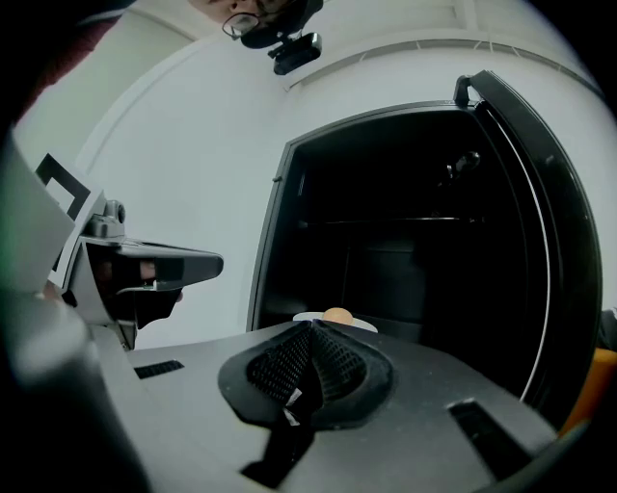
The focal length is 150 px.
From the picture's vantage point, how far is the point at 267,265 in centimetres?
25.9

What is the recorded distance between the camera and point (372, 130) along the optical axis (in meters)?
0.236

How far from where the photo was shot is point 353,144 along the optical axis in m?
0.276

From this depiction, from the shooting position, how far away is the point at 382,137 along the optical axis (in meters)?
0.244

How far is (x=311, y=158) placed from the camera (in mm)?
326

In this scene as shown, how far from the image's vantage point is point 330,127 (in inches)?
10.07

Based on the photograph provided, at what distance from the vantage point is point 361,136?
254 millimetres

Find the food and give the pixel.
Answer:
[335, 315]

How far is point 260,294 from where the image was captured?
0.248 meters
